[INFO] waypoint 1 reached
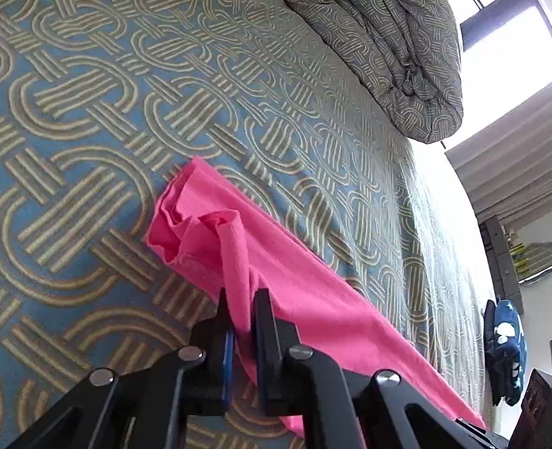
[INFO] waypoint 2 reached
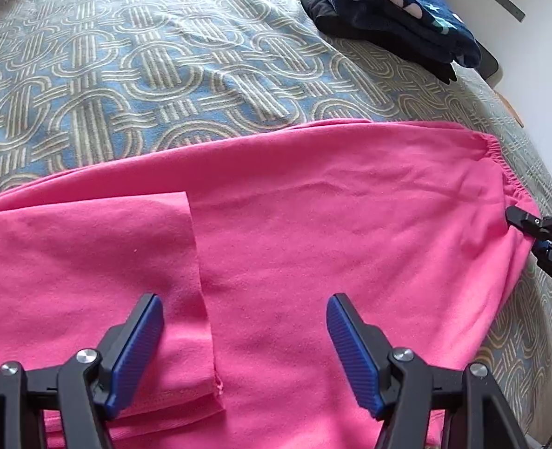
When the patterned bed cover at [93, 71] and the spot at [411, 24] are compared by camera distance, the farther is the spot at [411, 24].
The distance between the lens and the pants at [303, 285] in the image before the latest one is eighteen centimetres.
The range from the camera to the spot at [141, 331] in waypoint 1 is eleven centimetres.
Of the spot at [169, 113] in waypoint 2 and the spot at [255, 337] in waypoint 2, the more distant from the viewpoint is the spot at [169, 113] in waypoint 2.
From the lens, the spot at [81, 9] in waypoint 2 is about twenty-four centimetres away.
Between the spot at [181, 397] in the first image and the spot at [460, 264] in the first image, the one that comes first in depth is the spot at [181, 397] in the first image.
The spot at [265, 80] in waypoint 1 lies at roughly twenty-eight centimetres from the camera.
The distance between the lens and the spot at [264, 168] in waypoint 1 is twenty-one centimetres.
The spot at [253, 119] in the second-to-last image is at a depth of twenty-three centimetres.
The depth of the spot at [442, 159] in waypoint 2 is twenty-four centimetres.
